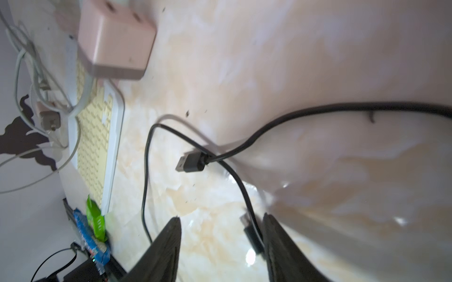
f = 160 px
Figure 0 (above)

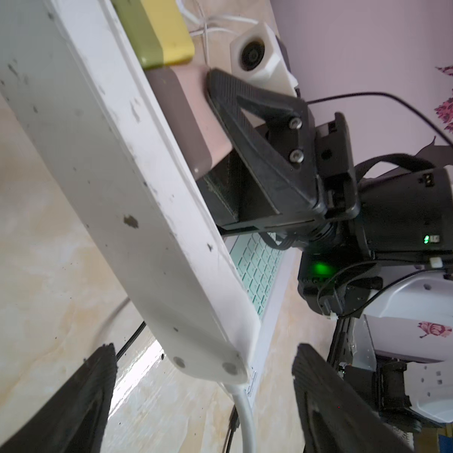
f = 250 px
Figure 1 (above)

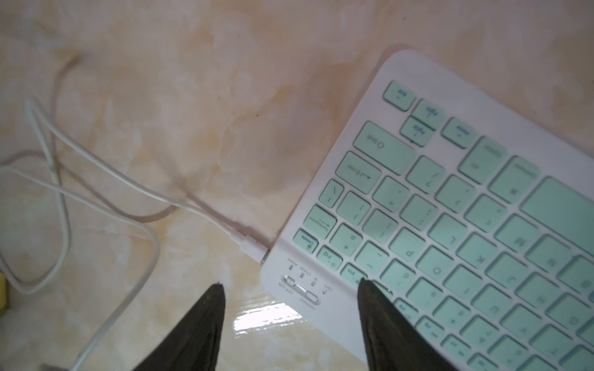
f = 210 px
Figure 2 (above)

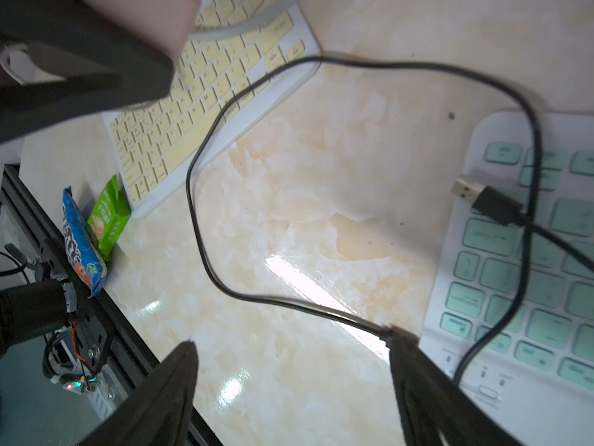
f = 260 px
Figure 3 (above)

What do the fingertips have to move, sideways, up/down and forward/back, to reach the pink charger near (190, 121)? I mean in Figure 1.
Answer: Left 0.2 in, up 2.9 in, forward 2.1 in
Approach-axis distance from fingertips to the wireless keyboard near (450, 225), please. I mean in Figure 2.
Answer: 1.1 in
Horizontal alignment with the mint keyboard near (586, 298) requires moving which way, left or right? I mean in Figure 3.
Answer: Right
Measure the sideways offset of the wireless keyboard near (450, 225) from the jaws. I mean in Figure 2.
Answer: Right 3.4 in
